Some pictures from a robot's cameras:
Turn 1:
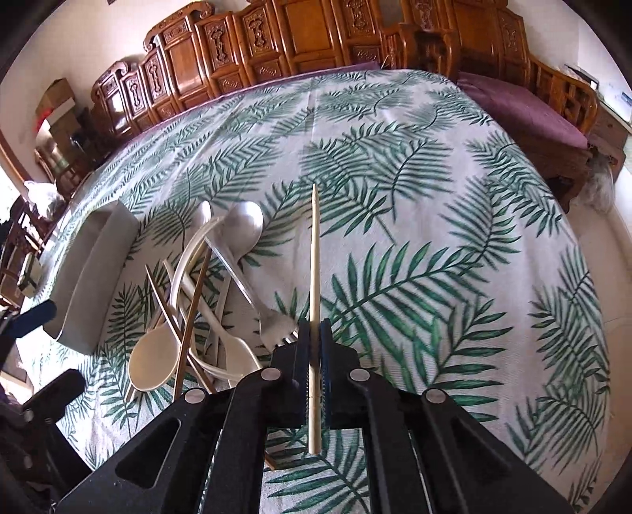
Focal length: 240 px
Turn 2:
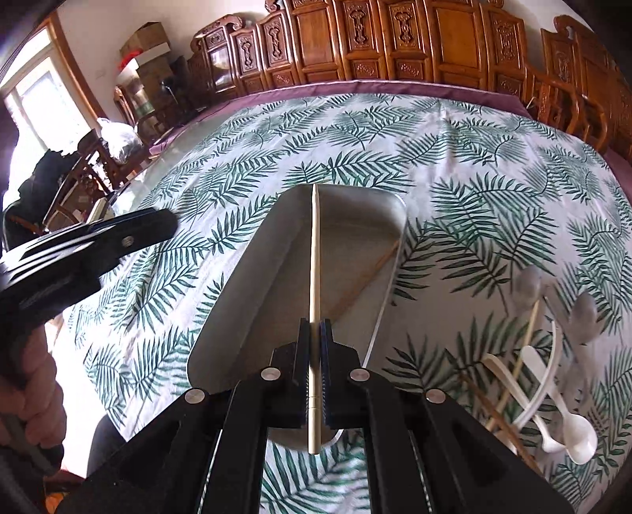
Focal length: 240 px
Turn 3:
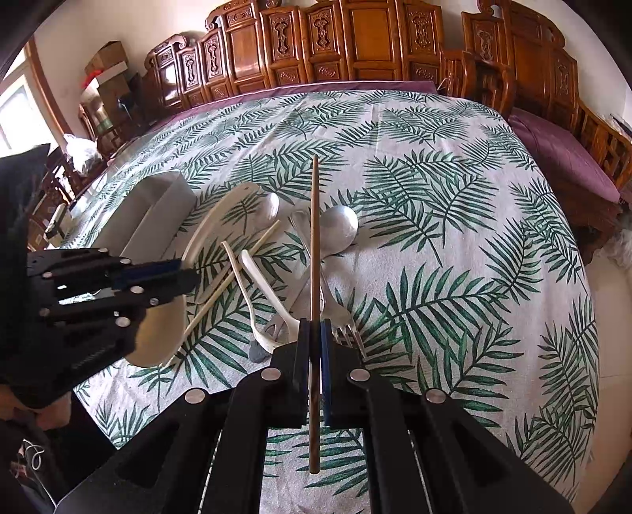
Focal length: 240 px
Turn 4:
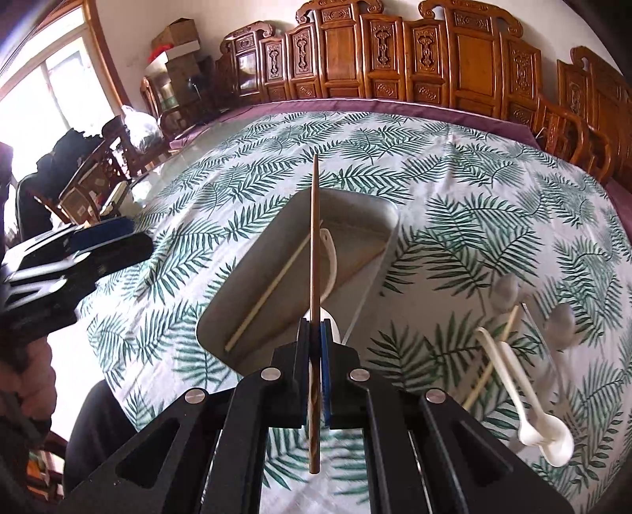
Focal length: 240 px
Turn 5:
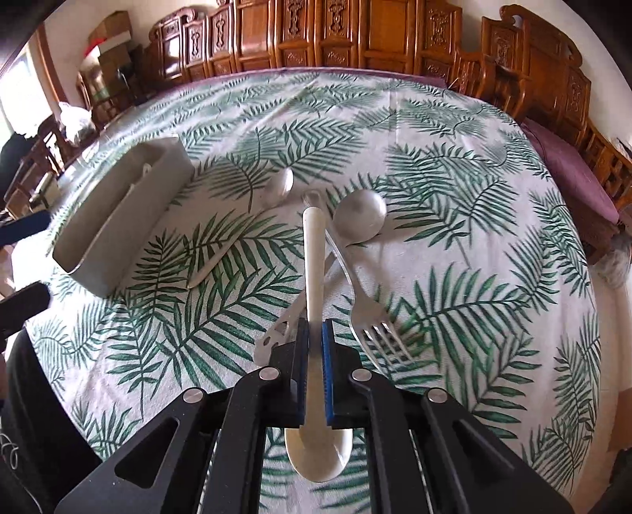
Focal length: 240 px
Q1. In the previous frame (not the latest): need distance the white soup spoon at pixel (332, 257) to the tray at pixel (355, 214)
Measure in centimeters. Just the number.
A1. 6

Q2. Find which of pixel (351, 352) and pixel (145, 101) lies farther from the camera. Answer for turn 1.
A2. pixel (145, 101)

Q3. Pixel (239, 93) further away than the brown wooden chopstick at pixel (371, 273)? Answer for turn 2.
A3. Yes

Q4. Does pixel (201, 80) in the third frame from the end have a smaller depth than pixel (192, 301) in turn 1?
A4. No

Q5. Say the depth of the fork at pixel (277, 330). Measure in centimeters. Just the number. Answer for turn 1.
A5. 16

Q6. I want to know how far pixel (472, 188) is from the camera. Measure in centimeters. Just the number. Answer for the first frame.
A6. 19

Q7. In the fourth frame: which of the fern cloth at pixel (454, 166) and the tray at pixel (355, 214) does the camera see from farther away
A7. fern cloth

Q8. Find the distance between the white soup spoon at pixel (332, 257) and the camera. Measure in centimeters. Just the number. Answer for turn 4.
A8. 27

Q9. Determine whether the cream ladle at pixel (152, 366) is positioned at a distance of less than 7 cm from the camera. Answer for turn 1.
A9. No

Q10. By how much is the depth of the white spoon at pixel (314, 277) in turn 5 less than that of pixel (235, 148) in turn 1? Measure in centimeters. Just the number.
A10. 19

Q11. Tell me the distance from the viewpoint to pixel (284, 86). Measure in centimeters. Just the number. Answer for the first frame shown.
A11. 47

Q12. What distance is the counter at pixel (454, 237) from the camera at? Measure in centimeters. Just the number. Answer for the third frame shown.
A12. 21

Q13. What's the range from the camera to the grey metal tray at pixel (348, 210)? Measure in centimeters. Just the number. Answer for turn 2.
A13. 23

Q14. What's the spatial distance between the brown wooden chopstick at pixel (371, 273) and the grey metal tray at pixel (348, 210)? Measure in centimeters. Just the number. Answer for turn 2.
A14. 7

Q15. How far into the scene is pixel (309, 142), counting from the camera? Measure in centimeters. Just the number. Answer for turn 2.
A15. 39

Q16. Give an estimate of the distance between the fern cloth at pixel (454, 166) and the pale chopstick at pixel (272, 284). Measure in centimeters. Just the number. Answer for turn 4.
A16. 35

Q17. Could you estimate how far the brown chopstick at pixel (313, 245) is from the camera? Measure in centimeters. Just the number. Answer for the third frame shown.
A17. 14

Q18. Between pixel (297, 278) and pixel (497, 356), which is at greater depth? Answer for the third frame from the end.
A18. pixel (297, 278)

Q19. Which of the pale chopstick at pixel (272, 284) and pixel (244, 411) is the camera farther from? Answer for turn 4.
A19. pale chopstick at pixel (272, 284)

